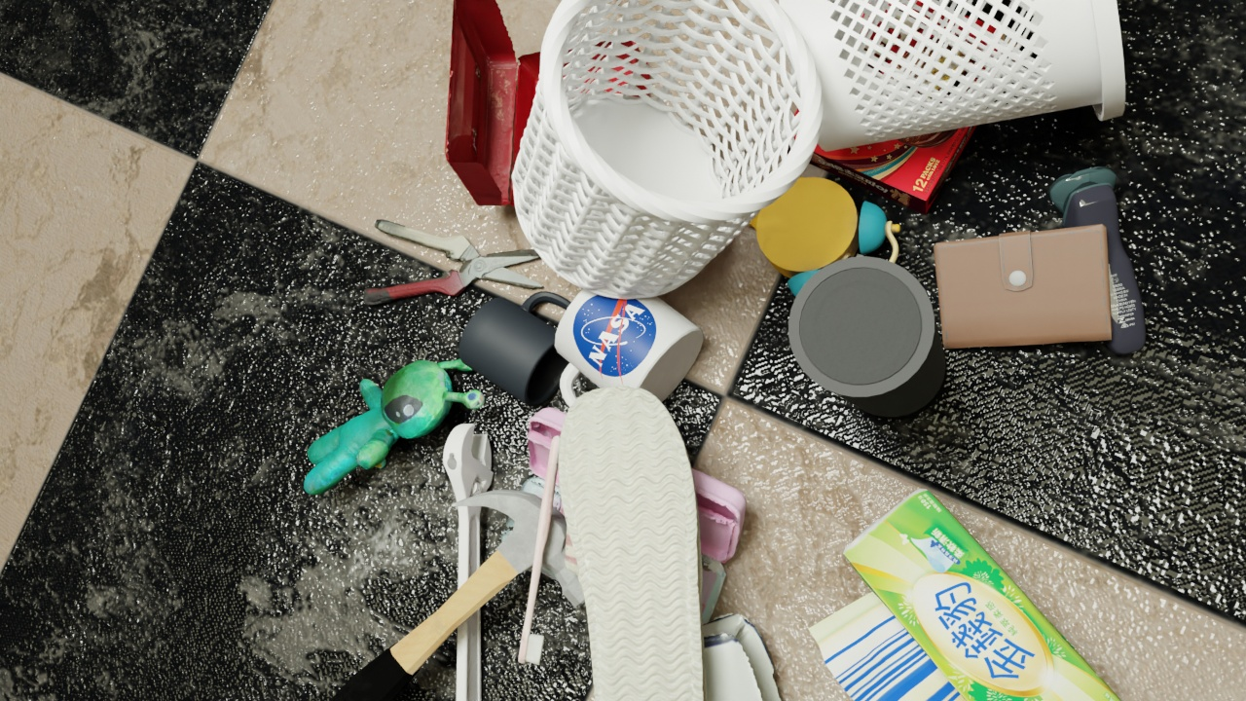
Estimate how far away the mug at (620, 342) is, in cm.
76.1
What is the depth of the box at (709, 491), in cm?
76.3
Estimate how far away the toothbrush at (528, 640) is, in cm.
70.8
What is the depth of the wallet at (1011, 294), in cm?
68.4
